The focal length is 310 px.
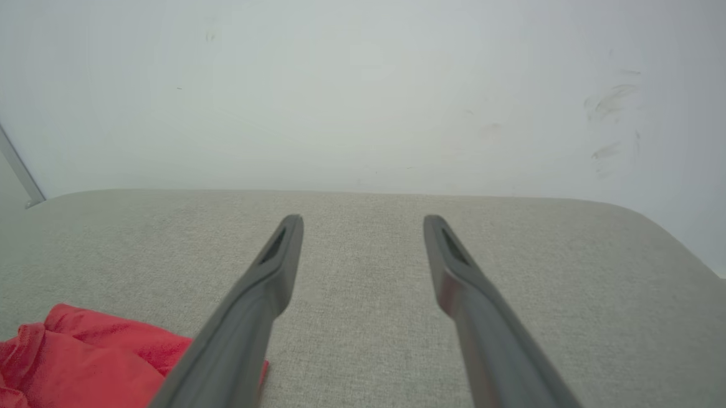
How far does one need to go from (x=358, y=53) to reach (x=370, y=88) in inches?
2.61

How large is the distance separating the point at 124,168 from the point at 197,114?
0.980 feet

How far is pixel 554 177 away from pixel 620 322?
40.9 cm

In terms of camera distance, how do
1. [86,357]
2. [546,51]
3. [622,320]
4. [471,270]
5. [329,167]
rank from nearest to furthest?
[471,270] < [86,357] < [622,320] < [546,51] < [329,167]

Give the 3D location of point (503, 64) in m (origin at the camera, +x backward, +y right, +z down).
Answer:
(-0.534, 0.247, -0.245)

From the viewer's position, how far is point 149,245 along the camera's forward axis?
398 mm

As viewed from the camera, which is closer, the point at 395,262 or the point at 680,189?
the point at 395,262

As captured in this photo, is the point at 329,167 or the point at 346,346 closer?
the point at 346,346

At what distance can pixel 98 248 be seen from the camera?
0.399 m

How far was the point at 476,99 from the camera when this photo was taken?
1.861 feet

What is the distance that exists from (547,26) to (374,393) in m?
0.595

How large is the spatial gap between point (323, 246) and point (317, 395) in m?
0.179

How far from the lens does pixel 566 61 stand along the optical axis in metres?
0.516

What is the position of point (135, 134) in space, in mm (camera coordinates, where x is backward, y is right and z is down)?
(-724, -552, -168)

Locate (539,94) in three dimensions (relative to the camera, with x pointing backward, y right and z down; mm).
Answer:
(-545, 318, -197)

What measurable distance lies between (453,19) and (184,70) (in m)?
0.541

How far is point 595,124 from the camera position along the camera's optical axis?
1.813 feet

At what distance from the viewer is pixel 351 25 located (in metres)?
0.543

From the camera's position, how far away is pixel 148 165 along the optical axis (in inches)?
30.00

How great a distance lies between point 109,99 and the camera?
69.0 centimetres

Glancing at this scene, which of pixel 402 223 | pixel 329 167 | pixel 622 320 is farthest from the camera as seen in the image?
pixel 329 167

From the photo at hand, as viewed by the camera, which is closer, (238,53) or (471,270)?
(471,270)

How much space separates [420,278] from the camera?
1.054ft
